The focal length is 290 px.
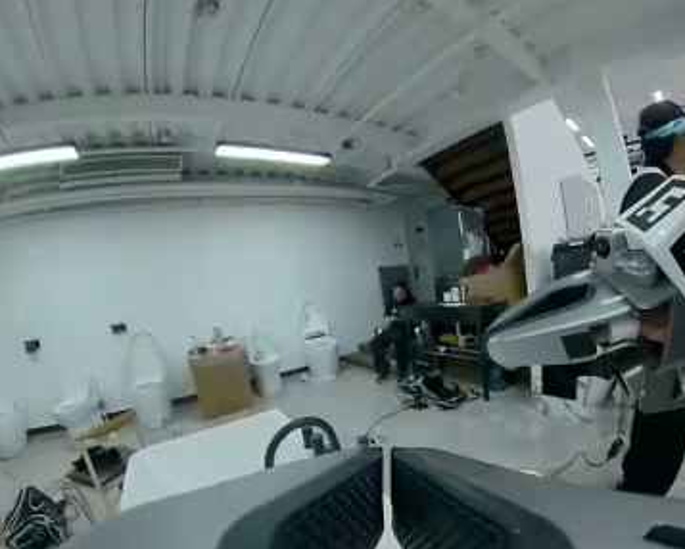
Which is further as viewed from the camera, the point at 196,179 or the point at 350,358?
the point at 350,358

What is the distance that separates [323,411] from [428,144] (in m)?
3.278

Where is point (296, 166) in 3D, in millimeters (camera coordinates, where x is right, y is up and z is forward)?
(-702, 1607, 4267)

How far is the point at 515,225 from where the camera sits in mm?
4029

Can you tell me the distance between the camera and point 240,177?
13.932 ft

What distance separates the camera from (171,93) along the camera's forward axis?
2248mm

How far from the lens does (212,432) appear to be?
1302mm

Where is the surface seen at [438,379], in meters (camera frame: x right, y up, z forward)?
(1.023, -1.137, 2.894)

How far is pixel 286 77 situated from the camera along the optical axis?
7.712 ft

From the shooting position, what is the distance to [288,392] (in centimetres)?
357.2

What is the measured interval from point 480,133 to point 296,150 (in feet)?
7.330

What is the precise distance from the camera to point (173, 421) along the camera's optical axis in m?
2.956

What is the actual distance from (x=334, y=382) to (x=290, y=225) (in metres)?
2.439

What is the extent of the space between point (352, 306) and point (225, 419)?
268.8 centimetres

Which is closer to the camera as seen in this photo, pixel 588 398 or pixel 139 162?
pixel 588 398

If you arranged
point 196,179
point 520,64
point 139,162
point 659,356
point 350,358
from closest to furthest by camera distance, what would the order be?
point 659,356 < point 520,64 < point 139,162 < point 196,179 < point 350,358

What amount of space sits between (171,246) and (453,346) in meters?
3.818

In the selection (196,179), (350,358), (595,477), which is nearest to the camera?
(595,477)

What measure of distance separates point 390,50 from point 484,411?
319.7cm

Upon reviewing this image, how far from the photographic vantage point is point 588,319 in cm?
15.7

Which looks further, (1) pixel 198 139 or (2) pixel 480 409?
(1) pixel 198 139

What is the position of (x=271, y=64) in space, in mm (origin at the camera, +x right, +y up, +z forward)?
(-622, 1715, 2146)

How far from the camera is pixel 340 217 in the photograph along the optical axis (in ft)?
16.309
